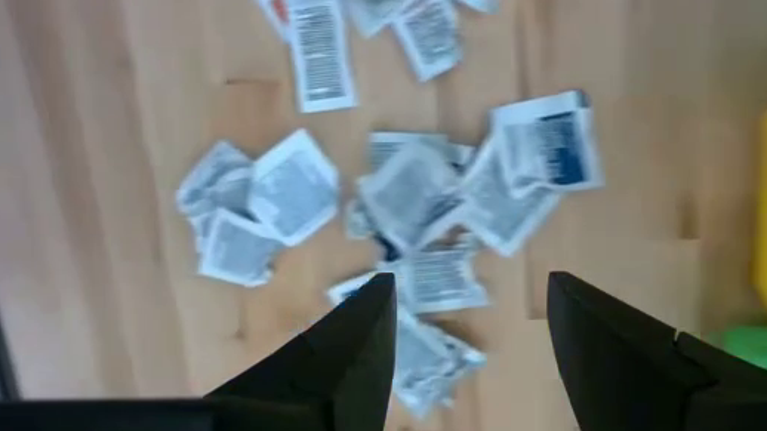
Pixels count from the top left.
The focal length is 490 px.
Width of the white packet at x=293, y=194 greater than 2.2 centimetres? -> Yes.
